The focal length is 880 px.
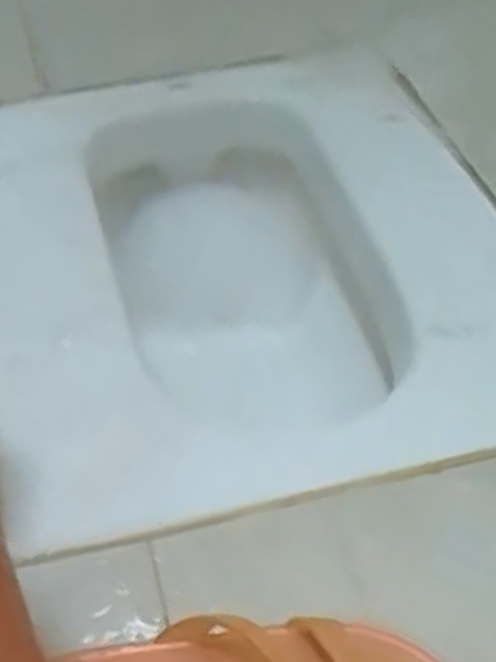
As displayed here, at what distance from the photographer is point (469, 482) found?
1.789 feet

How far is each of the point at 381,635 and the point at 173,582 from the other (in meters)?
0.12

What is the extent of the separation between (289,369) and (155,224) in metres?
0.20

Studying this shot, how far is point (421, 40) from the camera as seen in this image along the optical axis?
1143 millimetres

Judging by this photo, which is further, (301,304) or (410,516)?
(301,304)

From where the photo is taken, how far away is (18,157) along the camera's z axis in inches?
31.83

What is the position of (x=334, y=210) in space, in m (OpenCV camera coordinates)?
(0.076, -0.105, 0.786)

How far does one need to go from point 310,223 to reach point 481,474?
1.053 ft

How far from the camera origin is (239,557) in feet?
1.69

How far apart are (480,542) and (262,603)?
0.447 feet

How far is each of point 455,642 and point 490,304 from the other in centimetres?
28.1

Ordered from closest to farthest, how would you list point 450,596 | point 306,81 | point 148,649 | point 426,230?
point 148,649 < point 450,596 < point 426,230 < point 306,81

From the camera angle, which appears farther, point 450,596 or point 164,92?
point 164,92

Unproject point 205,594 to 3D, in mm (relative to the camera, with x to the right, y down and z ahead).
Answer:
(-25, 152, 499)

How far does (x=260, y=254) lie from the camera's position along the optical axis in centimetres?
81.7

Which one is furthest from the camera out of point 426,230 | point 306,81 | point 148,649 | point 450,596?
point 306,81

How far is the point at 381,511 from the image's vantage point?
537mm

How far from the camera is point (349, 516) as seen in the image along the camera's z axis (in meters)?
0.54

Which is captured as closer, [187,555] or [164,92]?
[187,555]

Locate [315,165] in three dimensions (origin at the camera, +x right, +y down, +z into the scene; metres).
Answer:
(0.062, -0.152, 0.829)

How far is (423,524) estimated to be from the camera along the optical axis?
1.740ft

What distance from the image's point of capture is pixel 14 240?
72.9cm
